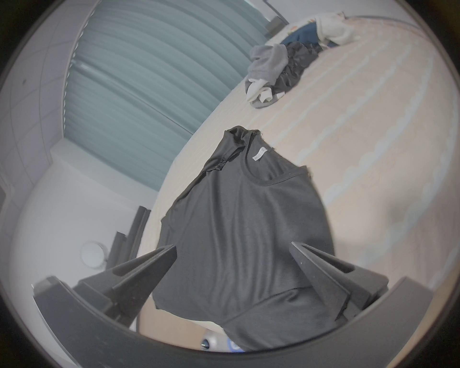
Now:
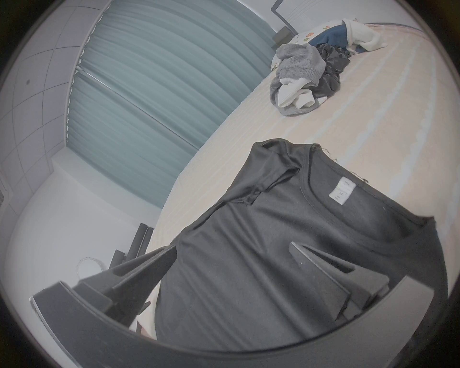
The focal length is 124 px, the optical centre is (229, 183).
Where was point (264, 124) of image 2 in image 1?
[240, 114]
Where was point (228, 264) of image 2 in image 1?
[201, 212]
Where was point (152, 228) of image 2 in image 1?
[149, 210]
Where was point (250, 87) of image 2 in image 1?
[242, 74]
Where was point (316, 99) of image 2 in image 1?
[275, 95]
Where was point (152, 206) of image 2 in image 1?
[149, 190]
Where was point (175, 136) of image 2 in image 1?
[171, 122]
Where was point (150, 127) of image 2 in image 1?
[147, 113]
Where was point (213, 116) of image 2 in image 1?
[207, 102]
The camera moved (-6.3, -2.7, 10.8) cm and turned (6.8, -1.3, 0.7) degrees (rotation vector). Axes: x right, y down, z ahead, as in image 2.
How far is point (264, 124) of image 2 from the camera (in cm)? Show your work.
In image 1: (240, 114)
Lens distortion: too large to triangulate
Depth by eye ≈ 37.6 cm
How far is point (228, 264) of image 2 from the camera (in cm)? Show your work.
In image 1: (201, 212)
Lens distortion: too large to triangulate
Depth by eye ≈ 18.6 cm
